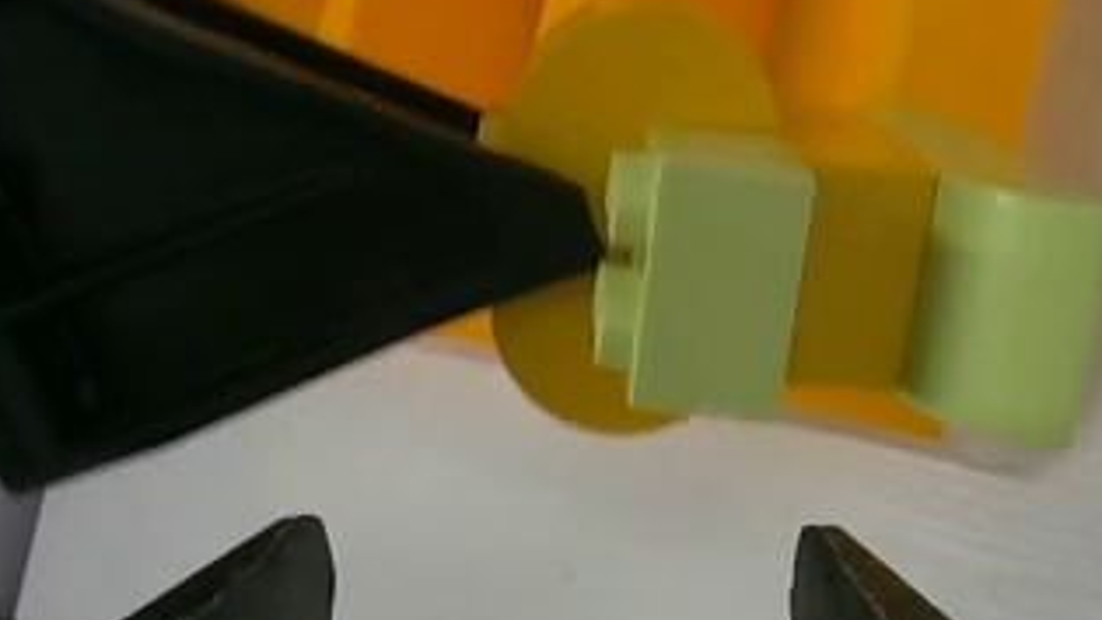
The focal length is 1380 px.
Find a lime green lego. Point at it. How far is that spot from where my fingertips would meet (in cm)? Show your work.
Where the fingertips would meet: at (555, 556), depth ≈ 14.9 cm
Lime green lego: at (1016, 278), depth ≈ 17.0 cm
Forward = object depth - fingertip depth = 17.0 - 14.9 = 2.1 cm
Right of the fingertips ≈ 5.6 cm
Down from the fingertips ≈ -3.2 cm
Distance = √(forward² + right² + down²) = √(2.1² + 5.6² + (-3.2)²) = 6.8 cm
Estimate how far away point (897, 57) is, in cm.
31.8
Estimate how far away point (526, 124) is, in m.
0.194
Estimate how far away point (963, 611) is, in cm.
37.0
